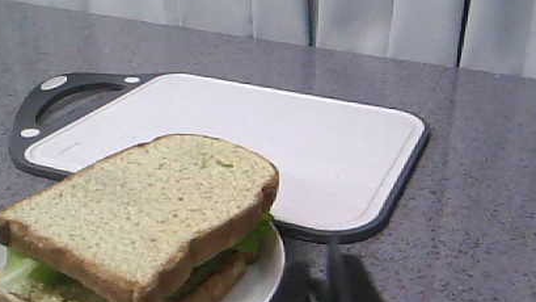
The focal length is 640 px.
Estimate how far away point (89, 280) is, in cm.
31.9
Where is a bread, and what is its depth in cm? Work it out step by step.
Location: (127, 225)
Opposite edges: (61, 270), (272, 164)
Size in pixels = sqrt((272 - 61)^2 + (270 - 164)^2) = 236 px
Real size: about 13.8 cm
Depth = focal length * real size / size in pixels = 640 * 13.8 / 236 = 37.4 cm
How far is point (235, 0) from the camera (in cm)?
87.6
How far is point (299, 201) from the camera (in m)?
0.485
